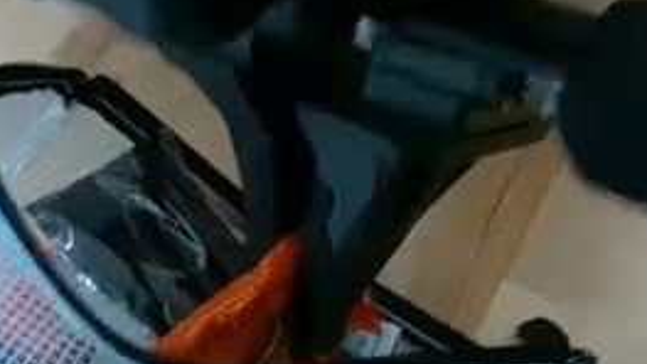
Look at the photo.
Query: Pixel <638, 156> or pixel <323, 311>: which one is farther away from the camera?
Result: Pixel <323, 311>.
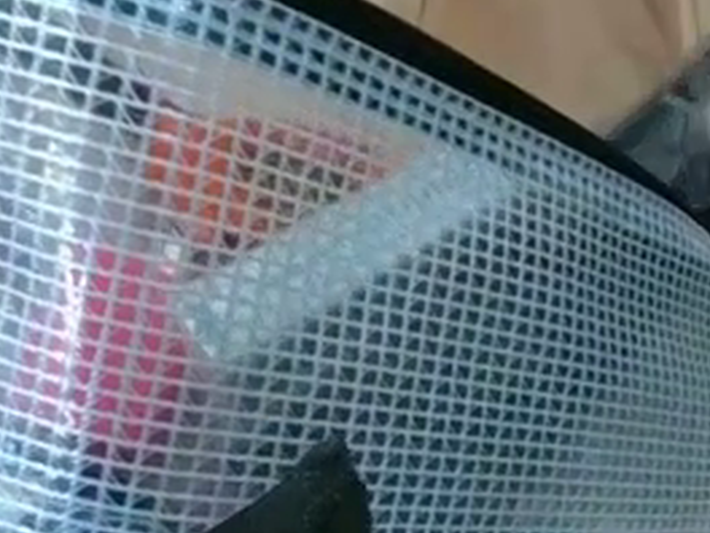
Query: Pixel <697, 432> or pixel <65, 63>: which one is farther away from the camera?
Result: Pixel <697, 432>.
